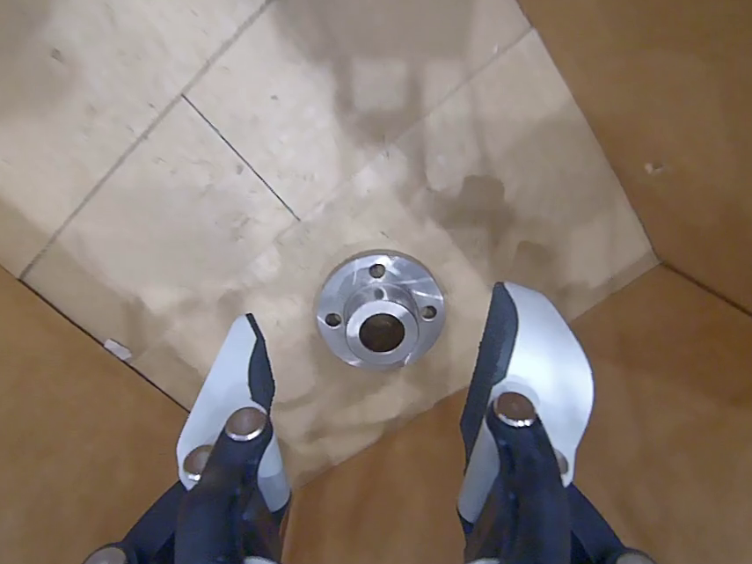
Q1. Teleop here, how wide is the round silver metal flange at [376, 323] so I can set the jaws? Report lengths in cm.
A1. About 5.8 cm.

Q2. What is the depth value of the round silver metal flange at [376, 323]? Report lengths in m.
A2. Close to 0.193 m.

